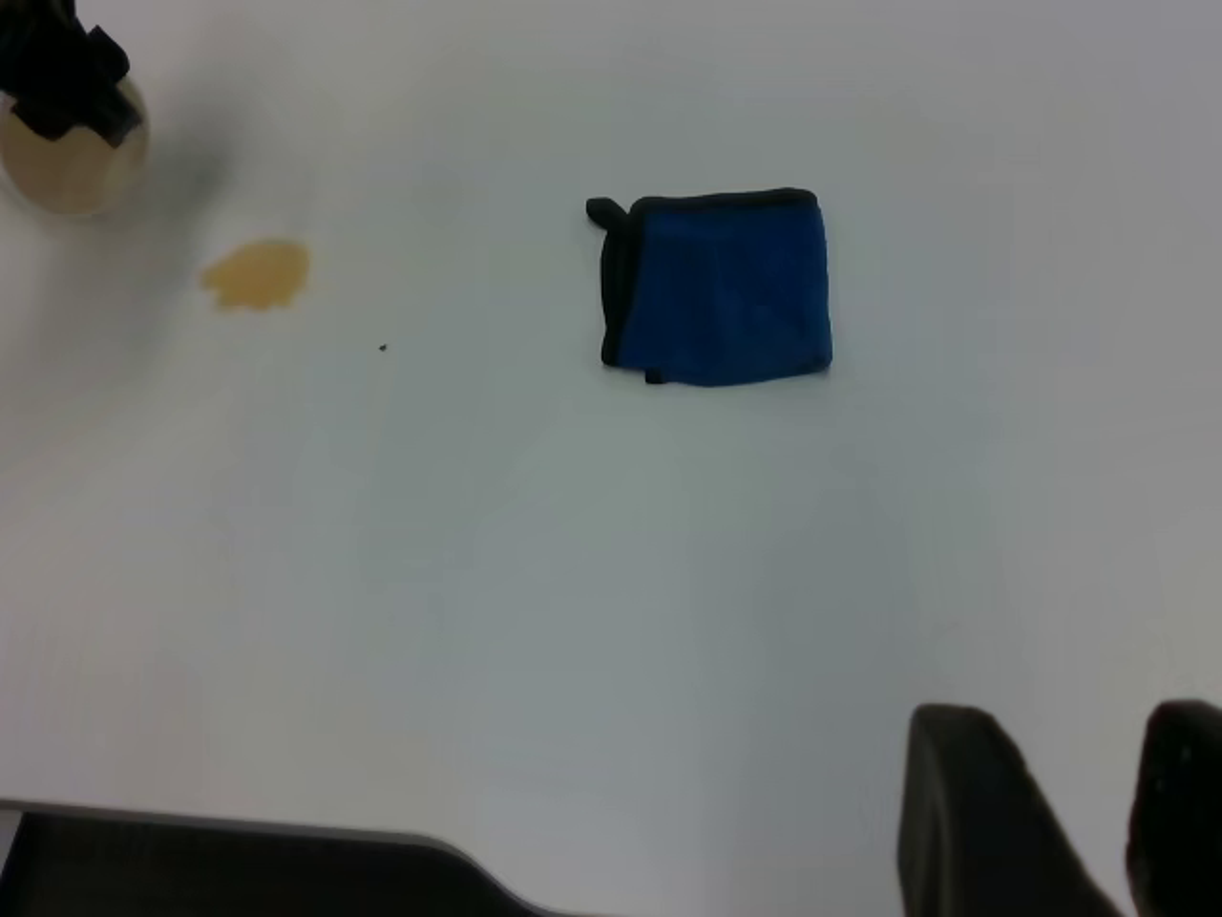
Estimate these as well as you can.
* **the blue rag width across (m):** 0.114
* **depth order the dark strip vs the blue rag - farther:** blue rag
